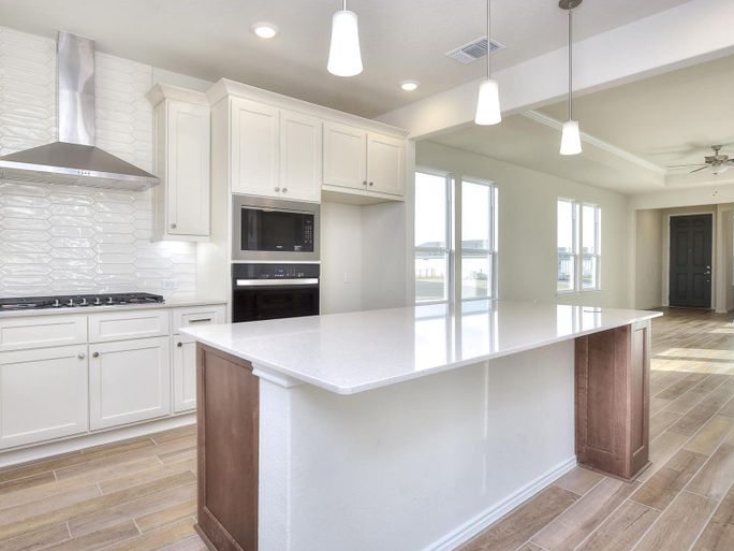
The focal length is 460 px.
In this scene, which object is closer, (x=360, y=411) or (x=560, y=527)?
(x=360, y=411)

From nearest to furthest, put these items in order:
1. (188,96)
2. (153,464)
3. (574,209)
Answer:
1. (153,464)
2. (188,96)
3. (574,209)

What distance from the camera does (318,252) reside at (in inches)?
147

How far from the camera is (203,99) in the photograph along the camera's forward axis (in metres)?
3.44

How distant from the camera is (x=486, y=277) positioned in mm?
6411

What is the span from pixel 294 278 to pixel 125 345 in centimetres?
127

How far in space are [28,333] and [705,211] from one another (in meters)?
12.5

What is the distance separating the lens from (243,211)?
330 centimetres

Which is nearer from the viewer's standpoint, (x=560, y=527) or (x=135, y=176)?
(x=560, y=527)

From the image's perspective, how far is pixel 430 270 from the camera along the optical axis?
571cm

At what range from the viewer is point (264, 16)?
2793mm

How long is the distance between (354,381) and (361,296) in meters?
3.63

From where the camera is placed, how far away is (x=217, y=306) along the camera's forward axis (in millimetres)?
3295

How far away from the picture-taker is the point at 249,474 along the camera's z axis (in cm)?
160

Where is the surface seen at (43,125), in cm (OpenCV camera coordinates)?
(-217, -101, 307)

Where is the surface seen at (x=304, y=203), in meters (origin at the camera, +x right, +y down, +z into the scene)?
(-0.50, -0.57, 3.67)

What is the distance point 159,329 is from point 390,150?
2.50m

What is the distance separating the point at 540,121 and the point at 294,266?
316 cm

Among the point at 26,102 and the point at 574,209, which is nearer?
the point at 26,102

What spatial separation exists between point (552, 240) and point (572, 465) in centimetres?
541

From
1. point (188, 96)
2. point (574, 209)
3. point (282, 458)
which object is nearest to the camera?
point (282, 458)

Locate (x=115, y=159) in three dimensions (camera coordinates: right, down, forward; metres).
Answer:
(-1.68, -0.77, 3.07)

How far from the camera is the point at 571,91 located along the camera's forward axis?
10.3ft
